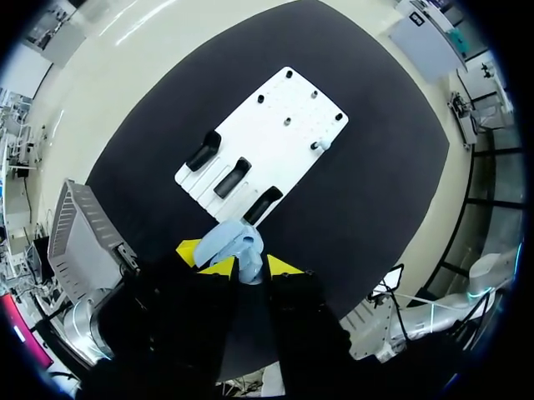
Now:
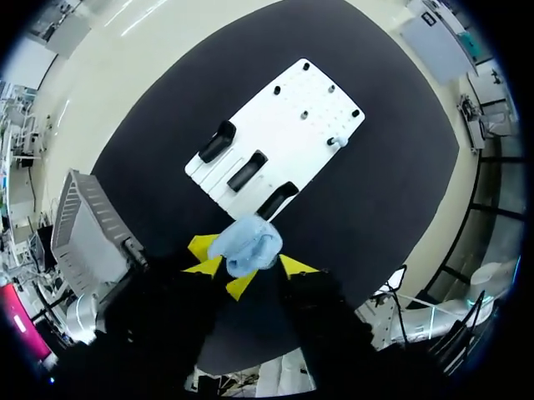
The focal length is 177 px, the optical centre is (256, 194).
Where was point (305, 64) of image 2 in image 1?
[288, 72]
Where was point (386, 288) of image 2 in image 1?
[383, 288]
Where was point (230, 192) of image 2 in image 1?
[217, 198]
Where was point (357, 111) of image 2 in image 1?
[340, 114]
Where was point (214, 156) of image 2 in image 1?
[200, 164]
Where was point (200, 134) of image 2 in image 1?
[188, 145]
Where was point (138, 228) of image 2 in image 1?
[130, 236]
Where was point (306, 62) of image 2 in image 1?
[289, 70]
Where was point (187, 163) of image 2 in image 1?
[176, 172]
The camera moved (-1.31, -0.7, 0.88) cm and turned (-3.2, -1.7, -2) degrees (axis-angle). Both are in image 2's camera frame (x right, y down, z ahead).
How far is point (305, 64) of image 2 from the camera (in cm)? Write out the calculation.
In image 1: (288, 72)
Lens distortion: too large to triangulate
Depth by eye ≈ 24.0 cm
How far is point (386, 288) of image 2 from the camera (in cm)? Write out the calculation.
In image 1: (383, 288)
Lens distortion: too large to triangulate
Depth by eye ≈ 64.7 cm
